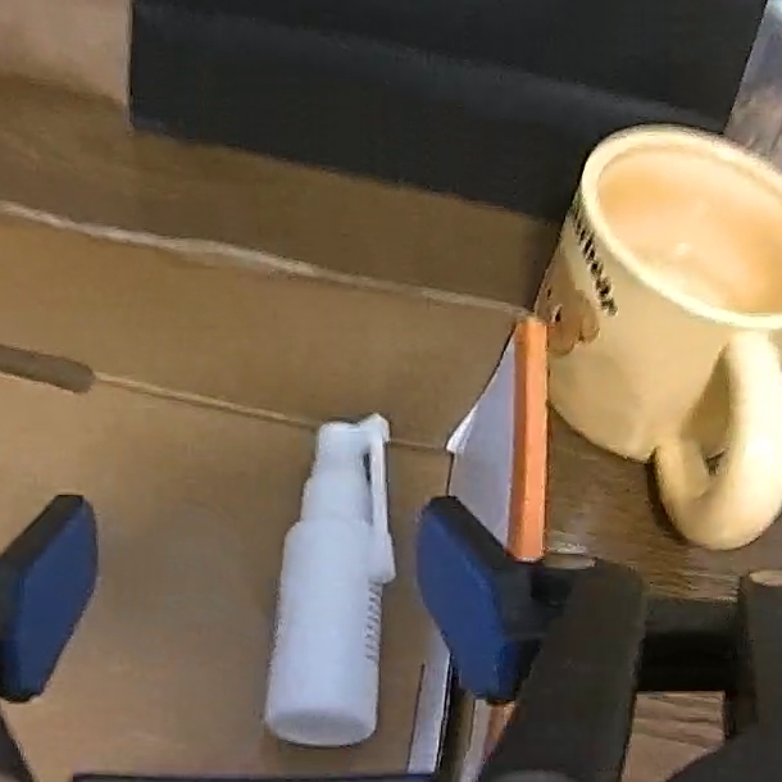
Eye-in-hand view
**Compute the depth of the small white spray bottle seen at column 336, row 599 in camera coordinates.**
233 mm

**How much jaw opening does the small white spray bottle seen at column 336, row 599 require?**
28 mm

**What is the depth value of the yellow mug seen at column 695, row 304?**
260 mm

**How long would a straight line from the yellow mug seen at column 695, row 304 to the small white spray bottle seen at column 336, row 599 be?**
134 mm

